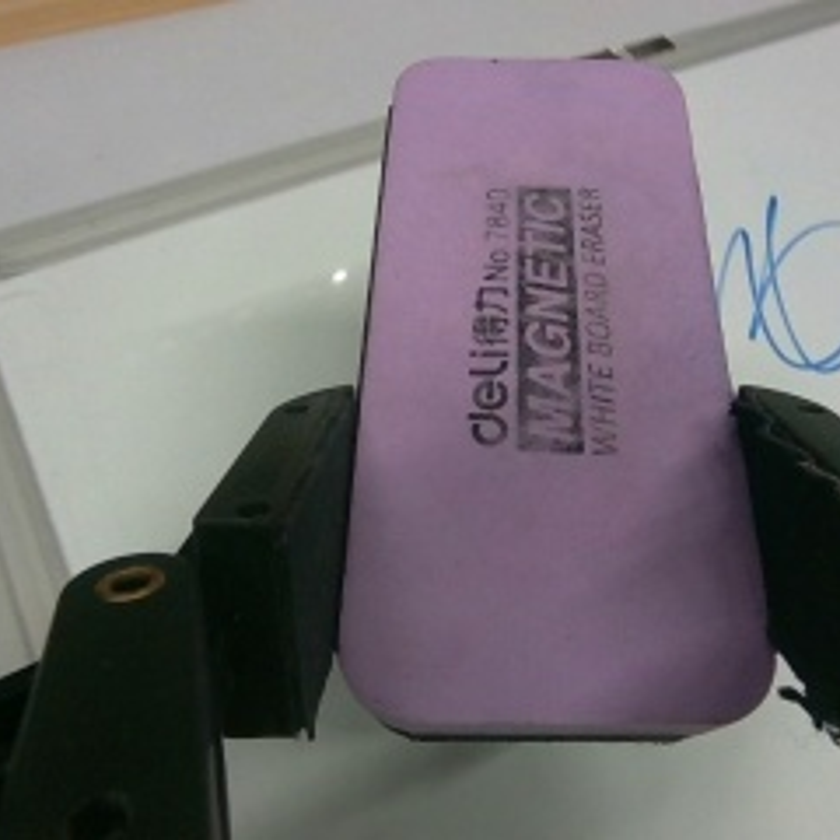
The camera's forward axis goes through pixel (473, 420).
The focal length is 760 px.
Roughly where is the purple eraser relative to the camera, in cm? Use x right, y down, z forward for the axes and give x, y, z.
1.0, 2.0, 8.5
